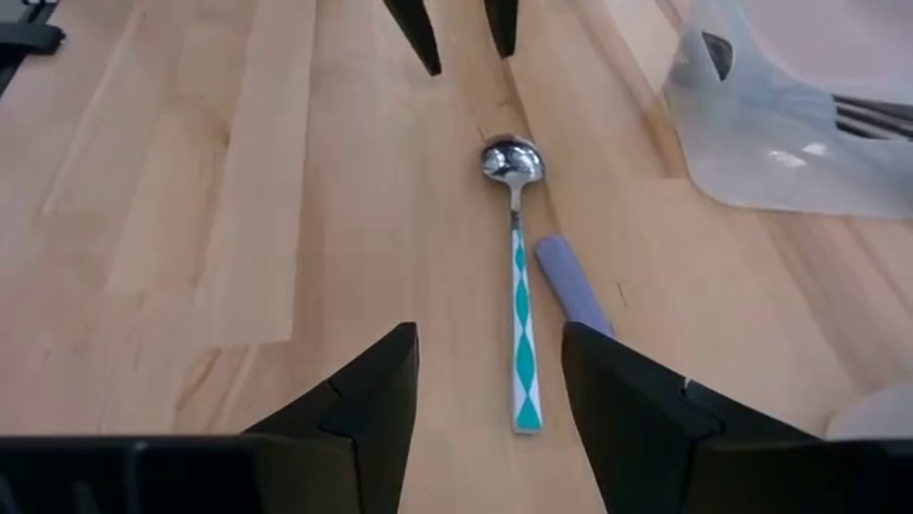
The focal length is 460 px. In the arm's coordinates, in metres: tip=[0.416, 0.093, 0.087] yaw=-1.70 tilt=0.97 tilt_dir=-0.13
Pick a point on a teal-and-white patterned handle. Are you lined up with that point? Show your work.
Teal-and-white patterned handle: pixel (519, 321)
Spot straight below the gripper: (477, 441)
Offset right in the image ~ 0.021 m
Offset up in the image ~ 0.051 m
Image right, in the arm's axes = (cos(yaw), sin(yaw)) = (cos(-1.70), sin(-1.70)) = (-0.129, -0.992)
Image up, in the arm's axes = (-sin(yaw), cos(yaw)) = (0.992, -0.129)
Move = offset right * image right + offset up * image up = 0.021 * (-0.129, -0.992) + 0.051 * (0.992, -0.129) = (0.048, -0.027) m
Goal = tip + move = (0.416, 0.093) + (0.048, -0.027) = (0.464, 0.066) m
Distance to move = sqrt(0.048**2 + (-0.027)**2) = 0.055 m
Lined up (within 0.02 m)? 0.055 >= 0.02, so no
